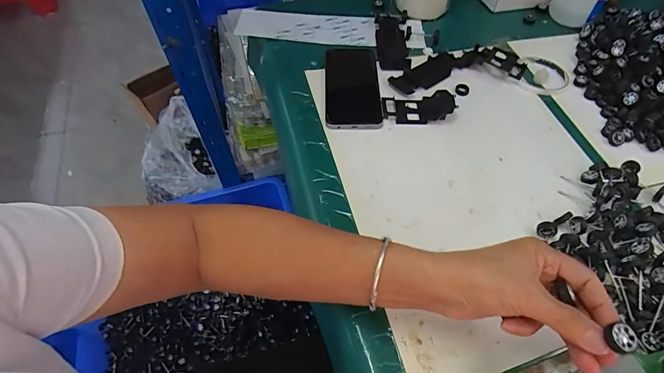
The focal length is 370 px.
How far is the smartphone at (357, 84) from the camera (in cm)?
51.3
